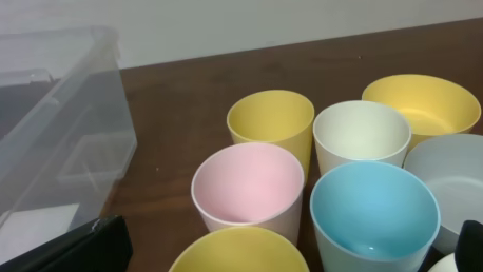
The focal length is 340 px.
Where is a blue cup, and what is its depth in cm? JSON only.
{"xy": [373, 207], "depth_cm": 25.2}
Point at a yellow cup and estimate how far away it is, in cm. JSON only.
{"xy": [240, 271], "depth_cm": 21.1}
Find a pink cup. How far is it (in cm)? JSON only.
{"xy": [250, 178], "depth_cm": 27.5}
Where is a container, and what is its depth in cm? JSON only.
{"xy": [45, 138], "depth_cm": 23.8}
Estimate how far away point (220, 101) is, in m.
0.479
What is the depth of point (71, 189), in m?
0.276
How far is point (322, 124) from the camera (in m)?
0.290
